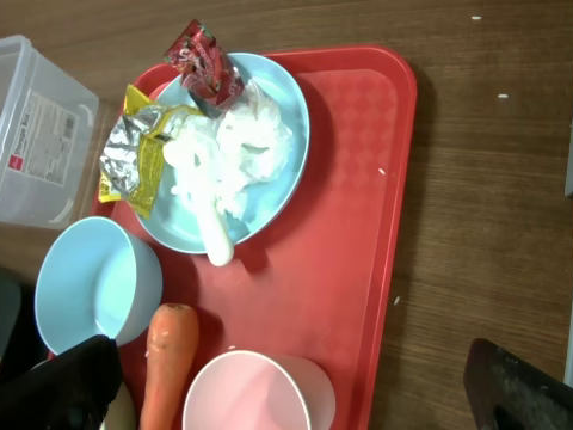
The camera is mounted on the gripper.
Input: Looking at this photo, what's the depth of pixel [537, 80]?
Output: About 26.5 centimetres
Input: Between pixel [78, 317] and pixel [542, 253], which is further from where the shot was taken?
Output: Pixel [78, 317]
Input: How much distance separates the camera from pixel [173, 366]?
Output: About 28.8 centimetres
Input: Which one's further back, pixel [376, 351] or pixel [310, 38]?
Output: Pixel [310, 38]
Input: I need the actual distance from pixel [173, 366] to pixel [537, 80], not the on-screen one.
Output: About 33.1 centimetres
